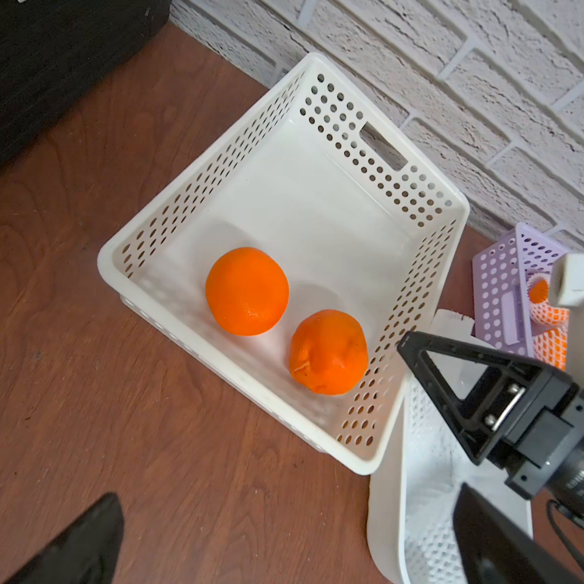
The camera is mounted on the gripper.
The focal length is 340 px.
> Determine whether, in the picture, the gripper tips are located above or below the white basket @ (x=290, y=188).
below
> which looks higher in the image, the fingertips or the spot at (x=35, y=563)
the fingertips
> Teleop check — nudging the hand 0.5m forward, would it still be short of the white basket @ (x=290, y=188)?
no
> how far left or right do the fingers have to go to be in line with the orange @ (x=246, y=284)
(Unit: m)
left: 0.039m
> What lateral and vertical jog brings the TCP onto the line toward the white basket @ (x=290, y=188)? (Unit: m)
left: 0.001m, up: 0.024m
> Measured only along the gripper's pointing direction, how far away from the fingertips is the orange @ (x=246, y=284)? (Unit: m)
0.213m
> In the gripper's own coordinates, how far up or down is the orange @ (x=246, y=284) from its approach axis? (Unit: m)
down: 0.028m
